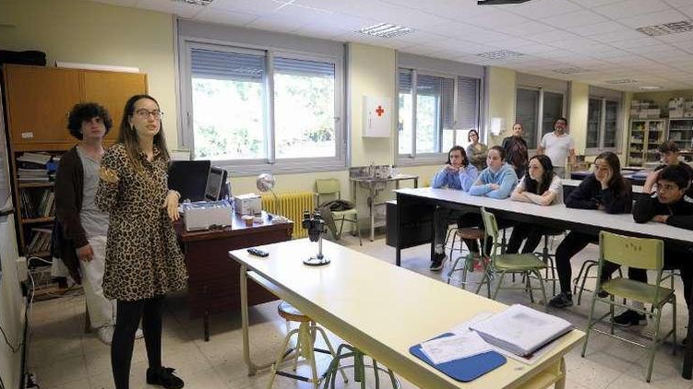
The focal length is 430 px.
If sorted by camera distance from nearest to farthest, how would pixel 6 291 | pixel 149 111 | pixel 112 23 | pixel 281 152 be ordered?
1. pixel 149 111
2. pixel 6 291
3. pixel 112 23
4. pixel 281 152

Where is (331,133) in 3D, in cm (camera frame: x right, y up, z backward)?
(-20, 86, -601)

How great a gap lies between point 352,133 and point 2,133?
389 centimetres

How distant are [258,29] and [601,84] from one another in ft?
27.9

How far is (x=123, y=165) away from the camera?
76.7 inches

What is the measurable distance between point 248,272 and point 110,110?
2567 millimetres

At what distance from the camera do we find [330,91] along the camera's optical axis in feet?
19.4

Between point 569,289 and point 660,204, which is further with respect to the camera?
point 569,289

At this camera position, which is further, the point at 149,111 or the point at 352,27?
the point at 352,27

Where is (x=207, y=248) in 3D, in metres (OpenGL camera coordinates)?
(-0.92, -0.36, -2.91)

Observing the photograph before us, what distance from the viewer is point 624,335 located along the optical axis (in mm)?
2972

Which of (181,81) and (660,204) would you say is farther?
(181,81)

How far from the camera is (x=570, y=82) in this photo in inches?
366

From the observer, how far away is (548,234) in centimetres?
393

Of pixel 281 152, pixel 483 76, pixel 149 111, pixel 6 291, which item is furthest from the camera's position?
pixel 483 76

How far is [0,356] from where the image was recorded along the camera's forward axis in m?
1.99

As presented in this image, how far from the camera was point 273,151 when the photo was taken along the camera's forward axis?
5504mm

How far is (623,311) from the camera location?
3228 millimetres

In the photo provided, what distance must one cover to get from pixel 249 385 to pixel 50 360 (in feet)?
4.41

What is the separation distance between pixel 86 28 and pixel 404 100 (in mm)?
4256

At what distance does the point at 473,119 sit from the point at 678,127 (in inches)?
265

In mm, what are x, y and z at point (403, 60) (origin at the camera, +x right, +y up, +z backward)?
(879, 2051, -6502)

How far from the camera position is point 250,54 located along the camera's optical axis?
17.2 ft
